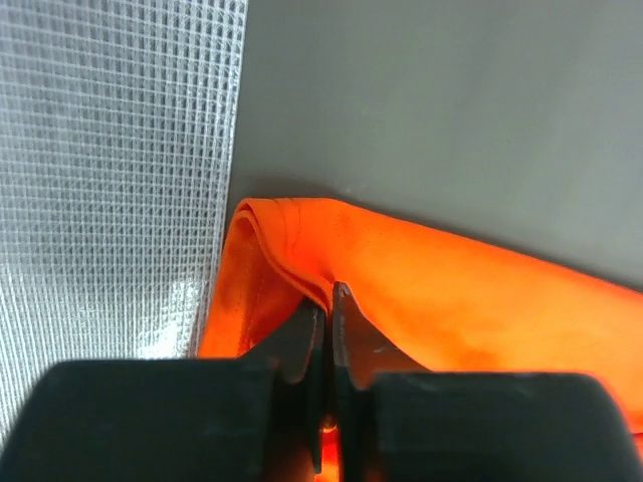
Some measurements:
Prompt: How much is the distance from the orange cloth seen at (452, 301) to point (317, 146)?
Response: 9.8 centimeters.

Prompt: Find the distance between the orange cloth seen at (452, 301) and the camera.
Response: 18.0 centimeters.

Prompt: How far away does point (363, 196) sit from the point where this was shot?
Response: 14.6 centimeters.

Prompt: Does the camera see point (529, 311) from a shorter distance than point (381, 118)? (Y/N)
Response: N.

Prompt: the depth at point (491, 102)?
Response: 14.5 centimeters.

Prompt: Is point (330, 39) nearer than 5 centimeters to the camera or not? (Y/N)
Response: N.

